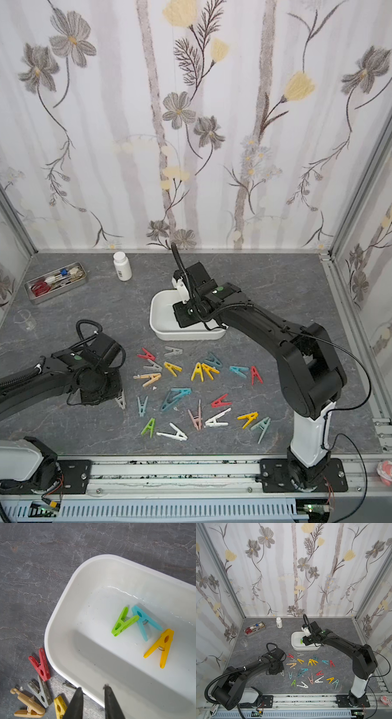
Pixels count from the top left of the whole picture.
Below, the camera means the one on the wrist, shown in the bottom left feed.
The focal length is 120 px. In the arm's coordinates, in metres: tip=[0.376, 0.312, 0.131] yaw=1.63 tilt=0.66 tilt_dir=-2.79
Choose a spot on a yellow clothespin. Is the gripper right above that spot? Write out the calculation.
Yellow clothespin: at (162, 647)
Spot straight below the gripper: (106, 670)
Error right in the image ≈ 0.086 m
Error up in the image ≈ 0.036 m
Image right, in the arm's axes = (cos(yaw), sin(yaw)) = (cos(1.63), sin(1.63)) = (-0.059, 0.998)
Image up, in the arm's axes = (-sin(yaw), cos(yaw)) = (-0.998, -0.059)
Move = error right · image right + error up · image up = 0.086 · (-0.059, 0.998) + 0.036 · (-0.998, -0.059) = (-0.041, 0.084) m
Target = tip + move = (0.376, 0.312) + (-0.041, 0.084) = (0.335, 0.396) m
Length of the move = √((-0.041)² + 0.084²) = 0.093 m
Lined up (within 0.02 m)? 0.093 ≥ 0.02, so no
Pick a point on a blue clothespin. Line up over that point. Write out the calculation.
Blue clothespin: at (144, 622)
Spot straight below the gripper: (106, 670)
Error right in the image ≈ 0.063 m
Error up in the image ≈ 0.073 m
Image right, in the arm's axes = (cos(yaw), sin(yaw)) = (cos(1.63), sin(1.63)) = (-0.059, 0.998)
Image up, in the arm's axes = (-sin(yaw), cos(yaw)) = (-0.998, -0.059)
Move = error right · image right + error up · image up = 0.063 · (-0.059, 0.998) + 0.073 · (-0.998, -0.059) = (-0.077, 0.059) m
Target = tip + move = (0.376, 0.312) + (-0.077, 0.059) = (0.299, 0.371) m
Length of the move = √((-0.077)² + 0.059²) = 0.097 m
Already lined up (within 0.02 m)? 0.097 ≥ 0.02, so no
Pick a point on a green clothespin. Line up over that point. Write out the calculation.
Green clothespin: at (123, 622)
Spot straight below the gripper: (106, 670)
Error right in the image ≈ 0.029 m
Error up in the image ≈ 0.072 m
Image right, in the arm's axes = (cos(yaw), sin(yaw)) = (cos(1.63), sin(1.63)) = (-0.059, 0.998)
Image up, in the arm's axes = (-sin(yaw), cos(yaw)) = (-0.998, -0.059)
Move = error right · image right + error up · image up = 0.029 · (-0.059, 0.998) + 0.072 · (-0.998, -0.059) = (-0.074, 0.025) m
Target = tip + move = (0.376, 0.312) + (-0.074, 0.025) = (0.302, 0.337) m
Length of the move = √((-0.074)² + 0.025²) = 0.078 m
Already lined up (within 0.02 m)? 0.078 ≥ 0.02, so no
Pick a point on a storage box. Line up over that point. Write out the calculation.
Storage box: at (65, 611)
Spot straight below the gripper: (106, 670)
Error right in the image ≈ -0.052 m
Error up in the image ≈ 0.083 m
Image right, in the arm's axes = (cos(yaw), sin(yaw)) = (cos(1.63), sin(1.63)) = (-0.059, 0.998)
Image up, in the arm's axes = (-sin(yaw), cos(yaw)) = (-0.998, -0.059)
Move = error right · image right + error up · image up = -0.052 · (-0.059, 0.998) + 0.083 · (-0.998, -0.059) = (-0.080, -0.057) m
Target = tip + move = (0.376, 0.312) + (-0.080, -0.057) = (0.296, 0.255) m
Length of the move = √((-0.080)² + (-0.057)²) = 0.098 m
Already lined up (within 0.02 m)? 0.098 ≥ 0.02, so no
